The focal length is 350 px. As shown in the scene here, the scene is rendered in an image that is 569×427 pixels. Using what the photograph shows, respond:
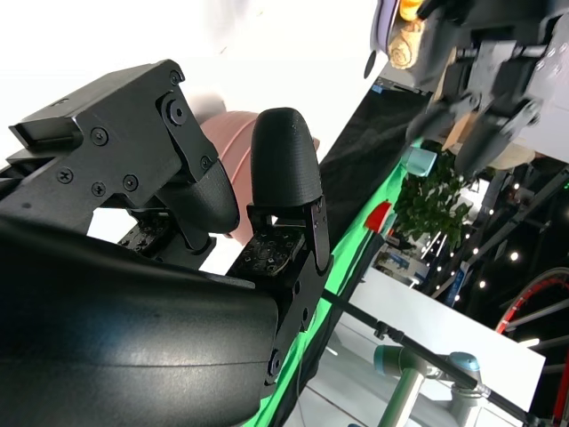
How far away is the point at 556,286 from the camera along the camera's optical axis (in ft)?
11.94

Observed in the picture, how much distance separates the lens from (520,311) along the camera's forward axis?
397.8 cm

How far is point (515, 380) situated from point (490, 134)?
179.4 centimetres

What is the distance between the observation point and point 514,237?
14.676 ft

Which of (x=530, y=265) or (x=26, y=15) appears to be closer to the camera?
(x=26, y=15)

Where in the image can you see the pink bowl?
(233, 133)

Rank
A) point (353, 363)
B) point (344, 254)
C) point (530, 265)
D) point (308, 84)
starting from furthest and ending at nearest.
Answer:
point (530, 265) > point (353, 363) > point (344, 254) > point (308, 84)

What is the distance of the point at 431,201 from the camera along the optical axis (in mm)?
3087

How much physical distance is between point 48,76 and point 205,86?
14.4 centimetres

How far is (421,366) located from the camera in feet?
3.94

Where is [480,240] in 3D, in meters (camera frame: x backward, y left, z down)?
(-4.549, -2.527, 0.320)

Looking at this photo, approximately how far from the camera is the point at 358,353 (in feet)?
5.58

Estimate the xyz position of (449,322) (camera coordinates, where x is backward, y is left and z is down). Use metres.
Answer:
(-1.670, -0.778, 0.510)

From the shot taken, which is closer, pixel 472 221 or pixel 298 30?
pixel 298 30

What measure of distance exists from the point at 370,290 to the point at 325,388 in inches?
19.95

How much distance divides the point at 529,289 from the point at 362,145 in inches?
152.27

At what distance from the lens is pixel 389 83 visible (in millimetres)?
1092

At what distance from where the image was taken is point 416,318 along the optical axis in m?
1.67
